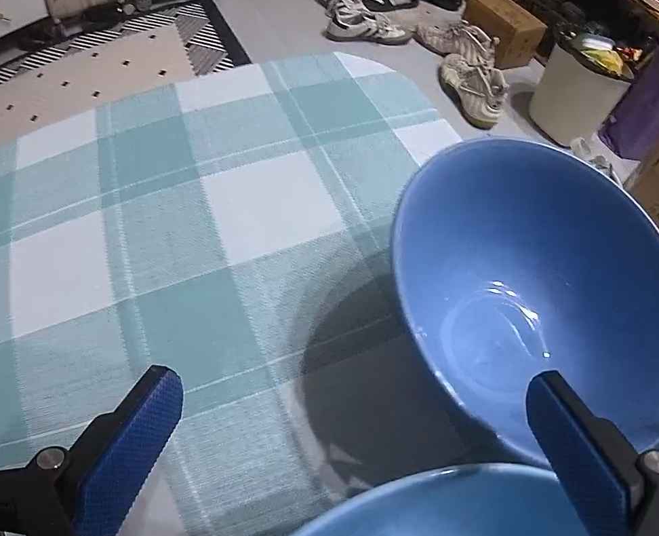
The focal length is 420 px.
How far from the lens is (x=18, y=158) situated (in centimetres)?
30.8

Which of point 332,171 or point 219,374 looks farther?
point 332,171

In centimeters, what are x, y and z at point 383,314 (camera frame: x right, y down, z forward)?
(3.6, 3.1, 27.8)

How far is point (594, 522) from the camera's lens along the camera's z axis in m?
0.062

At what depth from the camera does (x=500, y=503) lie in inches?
5.79

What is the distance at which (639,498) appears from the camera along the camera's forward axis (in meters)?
0.052

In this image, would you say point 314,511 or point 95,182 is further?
point 95,182

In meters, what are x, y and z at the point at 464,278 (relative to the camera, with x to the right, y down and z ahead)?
(0.086, 0.007, 0.258)

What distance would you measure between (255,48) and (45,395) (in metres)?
1.376

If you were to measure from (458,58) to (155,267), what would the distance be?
53.71 inches

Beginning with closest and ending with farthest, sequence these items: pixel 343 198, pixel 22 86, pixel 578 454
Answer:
pixel 578 454 < pixel 343 198 < pixel 22 86

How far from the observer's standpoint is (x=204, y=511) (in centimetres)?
20.3

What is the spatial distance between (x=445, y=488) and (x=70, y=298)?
263mm

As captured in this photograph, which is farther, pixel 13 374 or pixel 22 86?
pixel 22 86

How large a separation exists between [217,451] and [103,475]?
0.557 feet

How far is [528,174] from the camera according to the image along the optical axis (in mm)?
232

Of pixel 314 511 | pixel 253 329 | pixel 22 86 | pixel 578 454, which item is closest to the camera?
pixel 578 454

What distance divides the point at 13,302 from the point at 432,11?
1863mm

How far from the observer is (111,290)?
262 millimetres

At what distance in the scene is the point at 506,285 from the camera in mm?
265

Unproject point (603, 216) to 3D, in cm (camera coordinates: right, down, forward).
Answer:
(17.6, -3.1, 22.4)

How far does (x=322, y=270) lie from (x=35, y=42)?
1802 millimetres

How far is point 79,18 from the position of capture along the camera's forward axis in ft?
4.098
